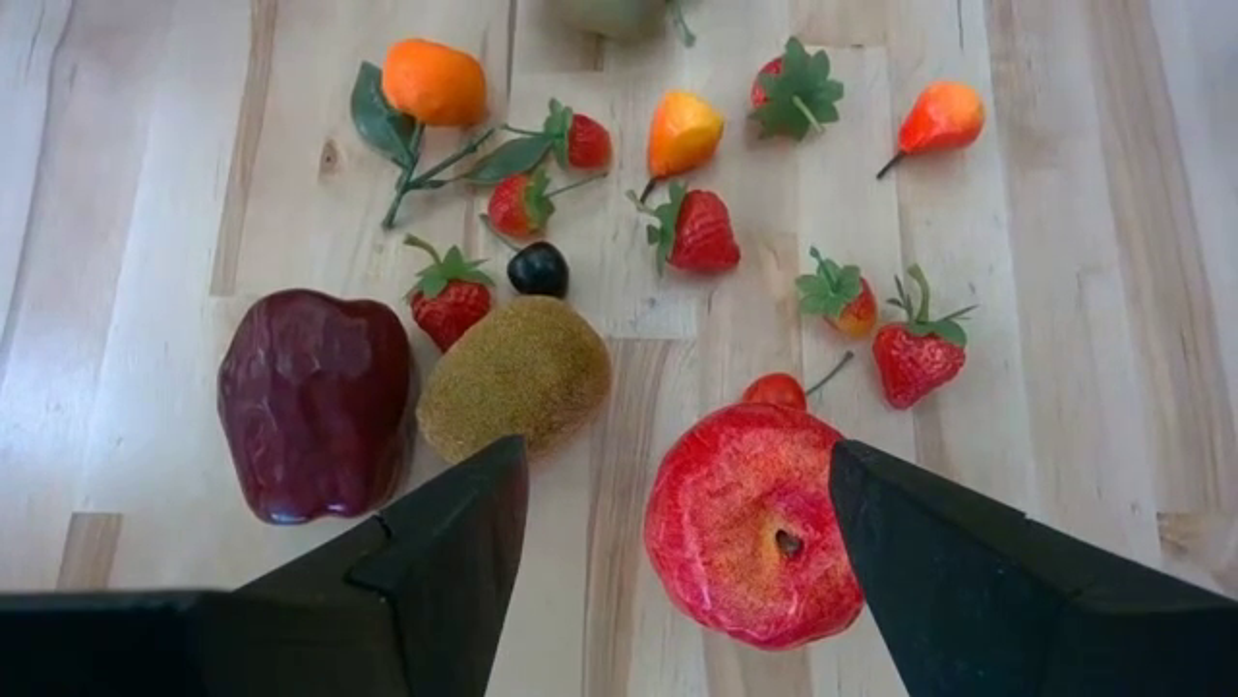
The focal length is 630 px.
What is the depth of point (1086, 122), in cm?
27.4
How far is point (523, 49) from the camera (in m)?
0.296
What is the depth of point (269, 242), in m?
0.282
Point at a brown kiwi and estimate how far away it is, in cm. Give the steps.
Pixel: (515, 374)
Edges: (436, 449), (589, 324)
Apparent span = sqrt((589 - 436)^2 + (449 - 324)^2) = 198 px
True span: about 6.8 cm
Depth = focal length * true span / apparent span = 630 * 6.8 / 198 = 21.6 cm
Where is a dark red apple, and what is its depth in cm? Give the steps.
Pixel: (316, 403)
Edges: (314, 291), (314, 517)
Apparent span = 517 - 291 = 226 px
True span: about 7.7 cm
Depth = focal length * true span / apparent span = 630 * 7.7 / 226 = 21.5 cm
